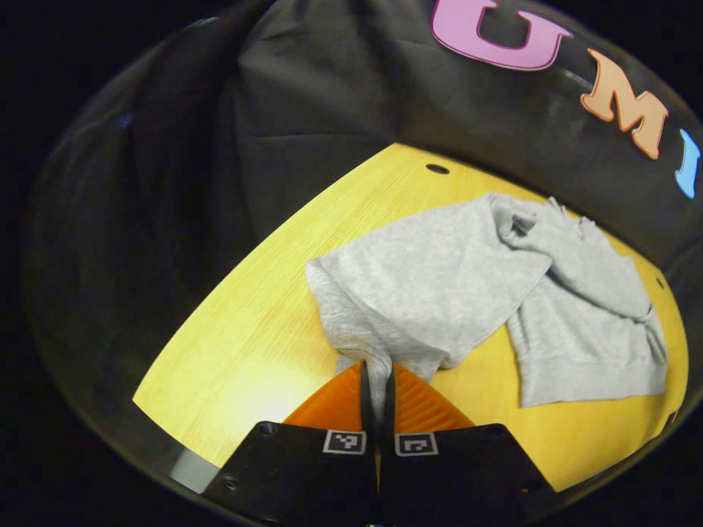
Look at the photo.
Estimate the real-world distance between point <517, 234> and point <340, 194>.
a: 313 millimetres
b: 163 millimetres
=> a: 313 millimetres
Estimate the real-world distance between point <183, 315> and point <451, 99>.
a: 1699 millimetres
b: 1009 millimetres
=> b: 1009 millimetres
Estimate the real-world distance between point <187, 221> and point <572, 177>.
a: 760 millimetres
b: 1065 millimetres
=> b: 1065 millimetres
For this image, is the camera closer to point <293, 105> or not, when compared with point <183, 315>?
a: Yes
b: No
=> a: Yes
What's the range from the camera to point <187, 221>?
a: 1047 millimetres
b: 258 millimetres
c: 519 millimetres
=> c: 519 millimetres
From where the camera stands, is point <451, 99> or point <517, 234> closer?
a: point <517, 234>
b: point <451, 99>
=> a: point <517, 234>
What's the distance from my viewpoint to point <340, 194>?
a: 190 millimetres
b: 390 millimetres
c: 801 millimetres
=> b: 390 millimetres
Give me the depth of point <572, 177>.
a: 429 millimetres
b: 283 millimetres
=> a: 429 millimetres
